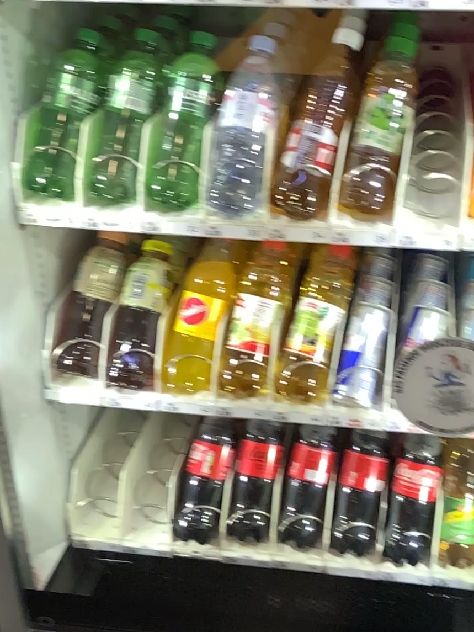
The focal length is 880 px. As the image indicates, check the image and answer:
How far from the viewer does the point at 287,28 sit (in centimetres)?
138

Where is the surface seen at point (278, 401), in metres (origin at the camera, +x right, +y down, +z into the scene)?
(0.06, 0.12, 1.22)

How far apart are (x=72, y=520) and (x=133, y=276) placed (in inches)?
15.5

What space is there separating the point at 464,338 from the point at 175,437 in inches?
22.6

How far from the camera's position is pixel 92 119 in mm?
1126

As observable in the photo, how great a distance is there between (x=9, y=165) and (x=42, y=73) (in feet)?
0.47

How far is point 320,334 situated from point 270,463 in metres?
0.24

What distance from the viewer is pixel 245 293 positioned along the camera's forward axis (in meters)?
1.24

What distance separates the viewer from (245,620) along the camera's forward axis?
1247 millimetres

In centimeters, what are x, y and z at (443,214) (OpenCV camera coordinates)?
(27, -13, 111)

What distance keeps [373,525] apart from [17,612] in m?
0.53

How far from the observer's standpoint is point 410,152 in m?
1.29

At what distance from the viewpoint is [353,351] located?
3.93ft

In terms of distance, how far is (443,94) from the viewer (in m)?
1.47

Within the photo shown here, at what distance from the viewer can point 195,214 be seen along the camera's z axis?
112 centimetres

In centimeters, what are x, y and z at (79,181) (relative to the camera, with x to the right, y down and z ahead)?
(-20, -17, 115)

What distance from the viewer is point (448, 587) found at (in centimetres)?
126
